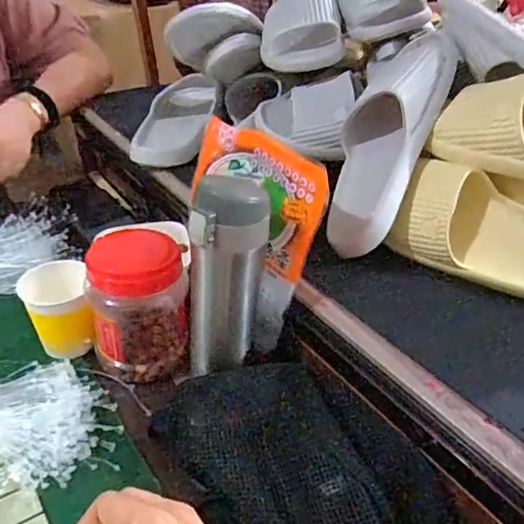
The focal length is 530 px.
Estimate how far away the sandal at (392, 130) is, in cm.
55.1
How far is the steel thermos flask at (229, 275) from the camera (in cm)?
48.4
